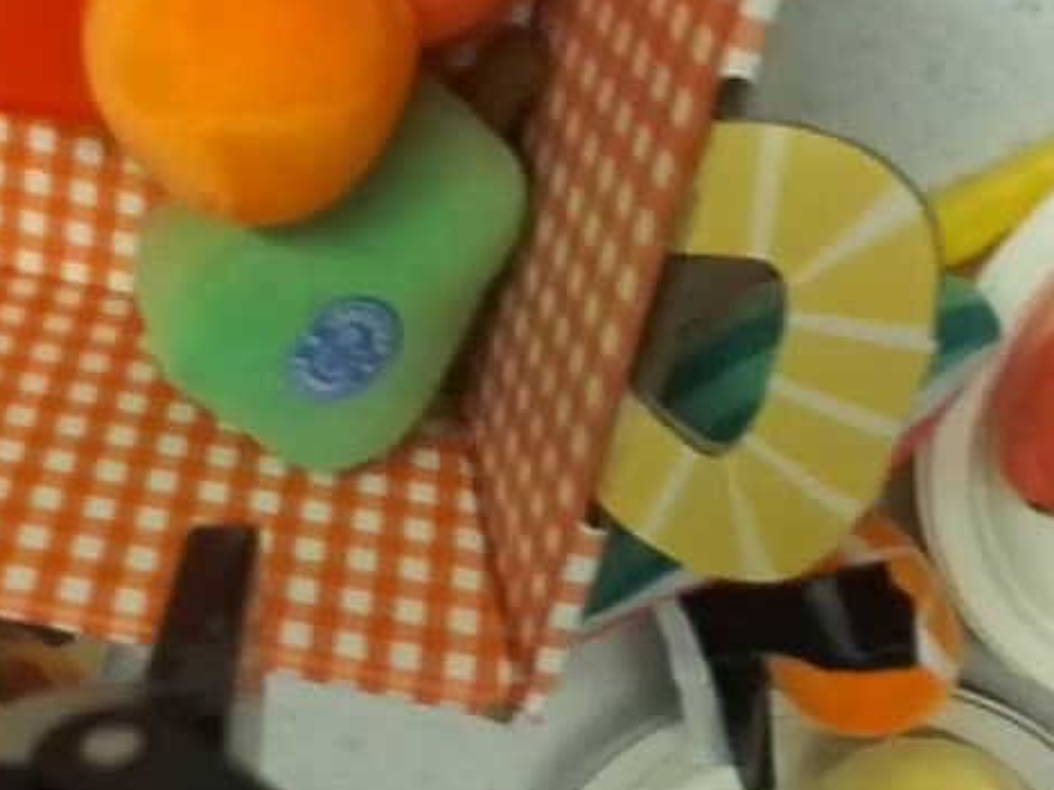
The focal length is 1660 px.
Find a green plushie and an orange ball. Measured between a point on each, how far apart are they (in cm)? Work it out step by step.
Green plushie: at (303, 312), depth ~ 31.0 cm
Orange ball: at (251, 30), depth ~ 26.5 cm
Offset across the image ~ 4.4 cm
Depth offset = 31.0 - 26.5 = 4.5 cm
Straight-line distance = sqrt(offset across the image**2 + depth offset**2) = sqrt(4.4**2 + 4.5**2) = 6.3 cm
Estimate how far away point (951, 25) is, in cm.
34.5
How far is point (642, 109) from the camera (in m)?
0.280
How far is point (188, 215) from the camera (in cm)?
32.2
